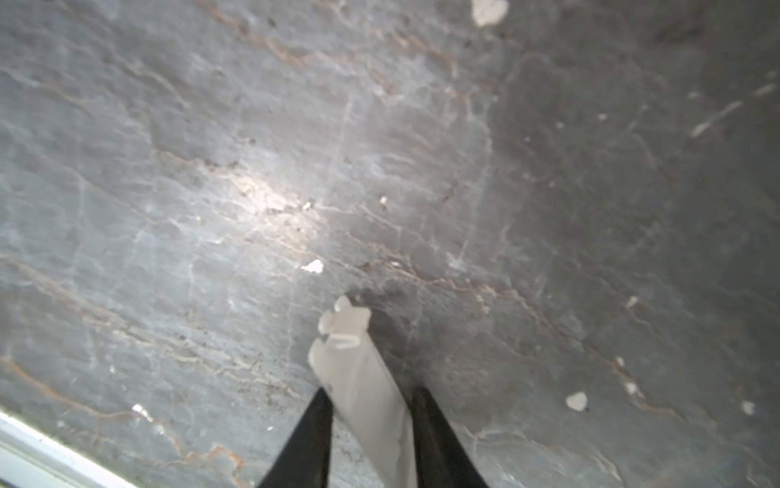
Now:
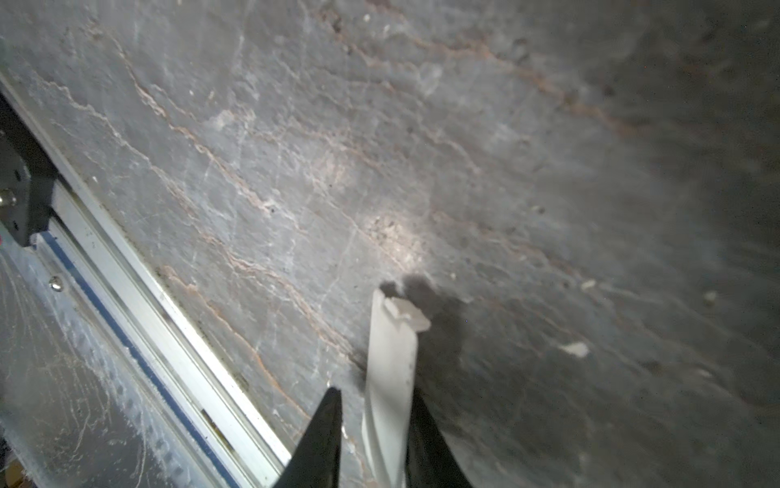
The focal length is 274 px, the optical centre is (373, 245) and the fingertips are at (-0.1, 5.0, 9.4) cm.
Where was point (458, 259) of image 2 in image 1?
[198, 200]
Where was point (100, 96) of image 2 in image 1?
out of view
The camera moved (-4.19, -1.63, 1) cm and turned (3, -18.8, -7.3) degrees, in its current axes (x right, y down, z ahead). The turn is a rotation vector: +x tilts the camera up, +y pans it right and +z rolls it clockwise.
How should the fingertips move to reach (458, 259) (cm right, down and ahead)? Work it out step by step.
Match in image 1: (198, 200)
Lens distortion: small
Corrected for the turn = (198, 200) rotated by (-3, 18.8, 7.3) degrees = (312, 206)
Parallax in x = 312 - 458 = -146 px
Pixels from centre = 312 - 373 = -61 px
Depth = (focal length * move right - pixels from centre * move ahead) / parallax = (274 * (-4.19) - (-61) * 1) / (-146) = (-1148.06 - (-61)) / (-146) = -1087.06 / (-146) = 7.4 cm
Right of the camera = (x - centre x) * depth / focal length = (458 - 373) * 7.4 / 274 = 2.3 cm
Down from the camera = (y - centre y) * depth / focal length = (259 - 245) * 7.4 / 274 = 0.4 cm
From the fingertips = (right, down, depth) - fingertips = (2.3, 0.4, 7.4) - (-0.1, 5.0, 9.4) = (2.4, -4.6, -2.0) cm
Would the fingertips close on that exact spot? no
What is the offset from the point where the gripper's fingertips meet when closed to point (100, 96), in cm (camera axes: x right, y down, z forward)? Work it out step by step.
Match in image 1: out of view, so can't triangulate
Depth by eye: about 12.2 cm
Right of the camera: about -12.2 cm
Down from the camera: about -6.3 cm
From the fingertips = (right, down, depth) - fingertips = (-12.2, -6.3, 12.2) - (-0.1, 5.0, 9.4) = (-12.1, -11.3, 2.8) cm
Would the fingertips close on that exact spot? no
